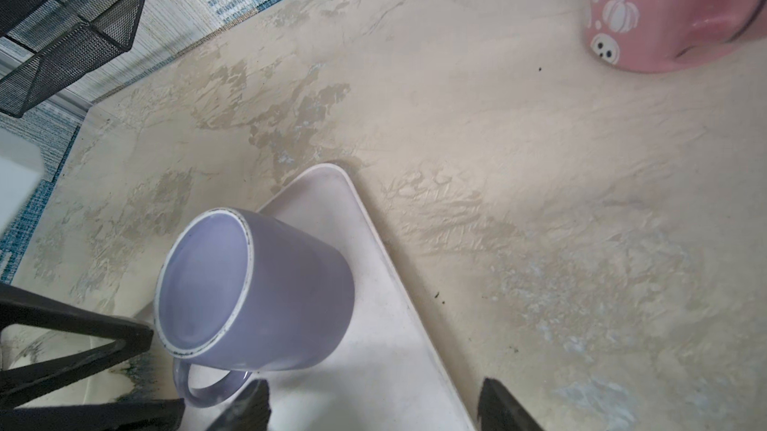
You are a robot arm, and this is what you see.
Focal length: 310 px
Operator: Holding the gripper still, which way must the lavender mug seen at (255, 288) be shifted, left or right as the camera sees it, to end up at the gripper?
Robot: right
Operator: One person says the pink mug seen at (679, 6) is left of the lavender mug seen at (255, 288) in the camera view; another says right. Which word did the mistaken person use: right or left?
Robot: left
